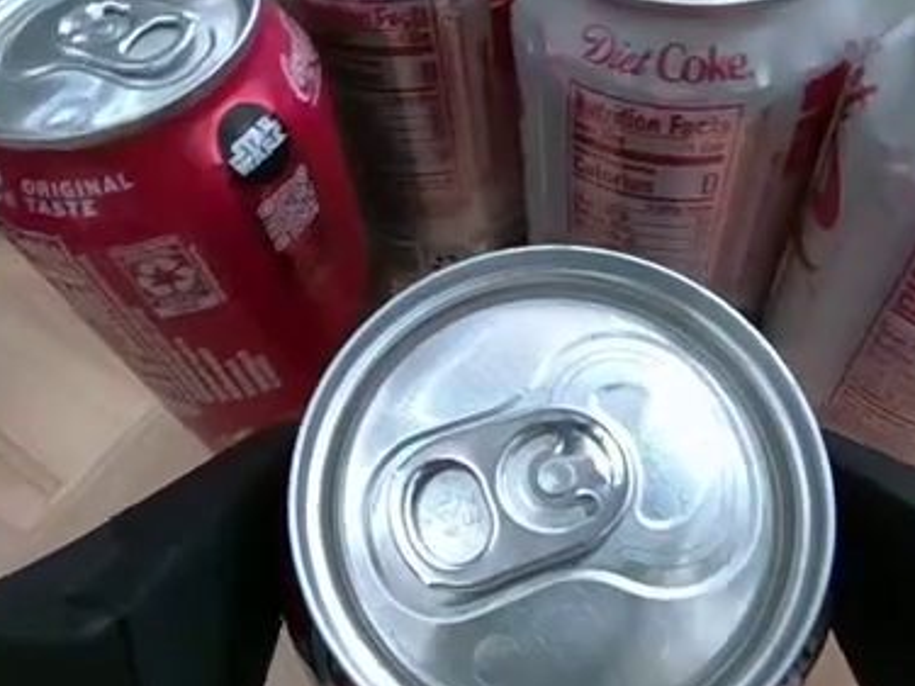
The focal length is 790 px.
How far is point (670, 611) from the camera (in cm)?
7.4
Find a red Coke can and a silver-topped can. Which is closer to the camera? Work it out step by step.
Red Coke can: at (147, 149), depth ≈ 12.0 cm
Silver-topped can: at (563, 487), depth ≈ 7.9 cm
Depths: 7.9 < 12.0
Closer to the camera: silver-topped can
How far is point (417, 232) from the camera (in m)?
0.213
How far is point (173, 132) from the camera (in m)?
0.121
